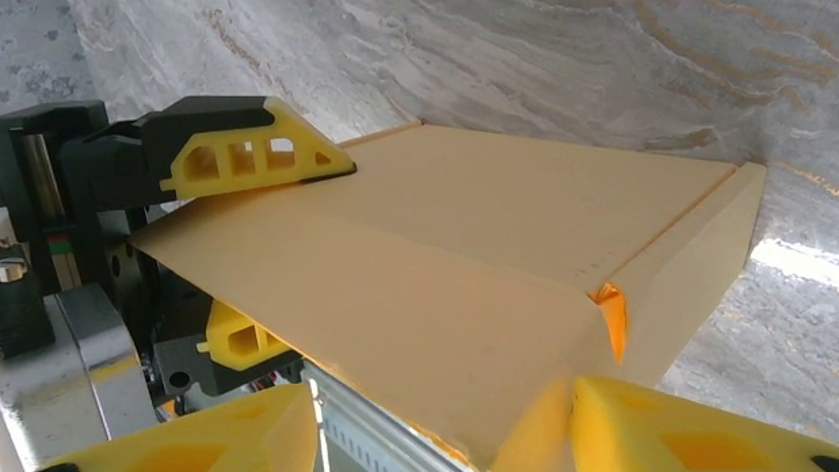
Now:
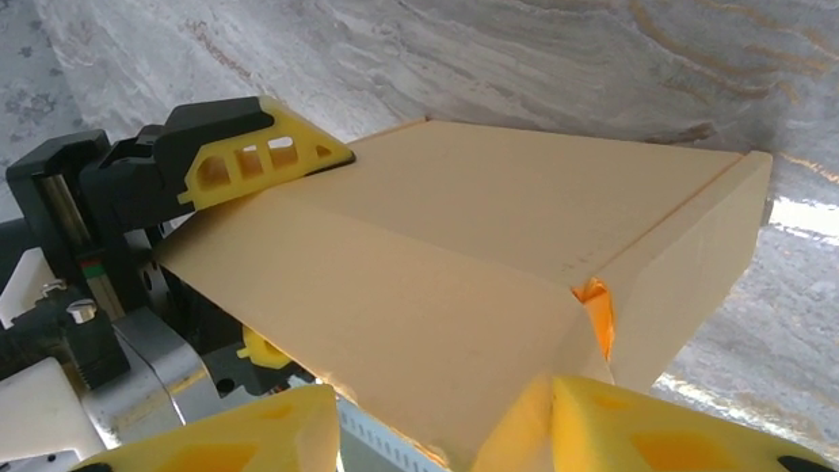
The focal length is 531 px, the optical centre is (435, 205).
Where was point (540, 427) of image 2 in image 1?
moved
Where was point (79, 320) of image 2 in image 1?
moved
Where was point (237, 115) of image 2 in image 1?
moved
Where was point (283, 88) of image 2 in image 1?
[290, 79]
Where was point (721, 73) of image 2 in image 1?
[725, 77]
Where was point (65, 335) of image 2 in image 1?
moved
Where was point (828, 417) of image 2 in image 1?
hidden
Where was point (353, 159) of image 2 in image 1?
moved
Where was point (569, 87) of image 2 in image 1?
[570, 87]
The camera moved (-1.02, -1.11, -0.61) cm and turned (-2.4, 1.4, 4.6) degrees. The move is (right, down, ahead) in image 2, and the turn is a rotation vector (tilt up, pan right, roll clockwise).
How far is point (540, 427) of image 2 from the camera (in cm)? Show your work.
In image 1: it moved, so can't triangulate
Depth by eye ≈ 9.2 cm
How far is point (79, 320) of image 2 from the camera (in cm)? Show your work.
In image 1: it moved, so can't triangulate
Depth by eye ≈ 13.1 cm
